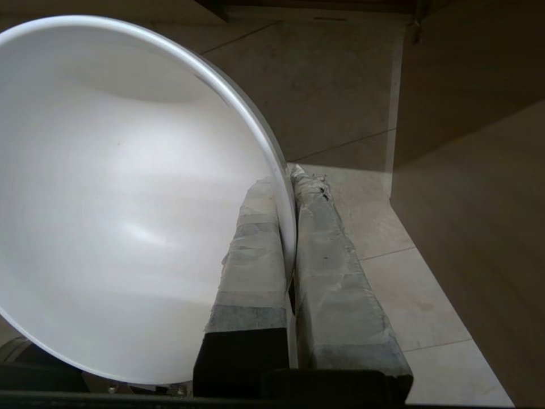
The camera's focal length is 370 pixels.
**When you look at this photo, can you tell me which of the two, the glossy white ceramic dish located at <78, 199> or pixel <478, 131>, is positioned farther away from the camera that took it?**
pixel <478, 131>

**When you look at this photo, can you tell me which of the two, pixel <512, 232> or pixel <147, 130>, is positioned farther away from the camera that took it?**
pixel <512, 232>

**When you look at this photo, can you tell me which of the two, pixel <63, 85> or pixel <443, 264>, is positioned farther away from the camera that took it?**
pixel <443, 264>

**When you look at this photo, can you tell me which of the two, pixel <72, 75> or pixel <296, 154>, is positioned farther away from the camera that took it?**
pixel <296, 154>

